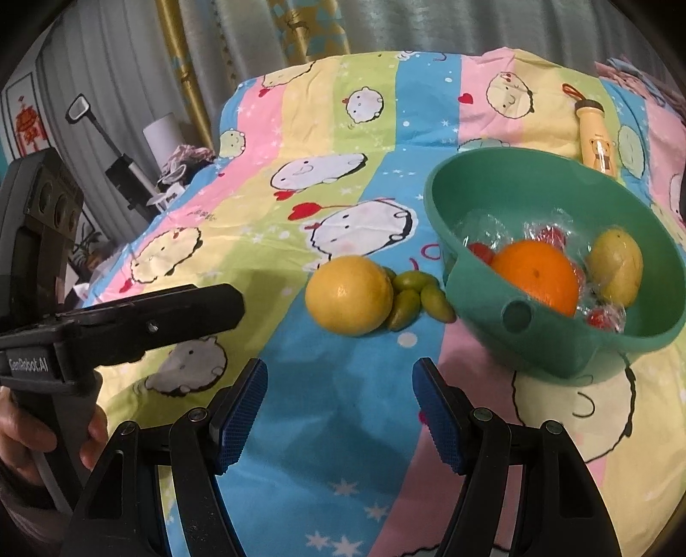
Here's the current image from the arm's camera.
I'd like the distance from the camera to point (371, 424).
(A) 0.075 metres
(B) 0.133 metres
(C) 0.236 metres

B

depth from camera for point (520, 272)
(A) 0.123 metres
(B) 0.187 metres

A

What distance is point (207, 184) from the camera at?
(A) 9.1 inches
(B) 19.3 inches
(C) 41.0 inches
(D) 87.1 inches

B

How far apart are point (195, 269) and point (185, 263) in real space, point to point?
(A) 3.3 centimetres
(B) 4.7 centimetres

A

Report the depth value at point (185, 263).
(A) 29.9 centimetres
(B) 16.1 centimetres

A

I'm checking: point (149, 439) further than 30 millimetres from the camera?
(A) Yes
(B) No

A

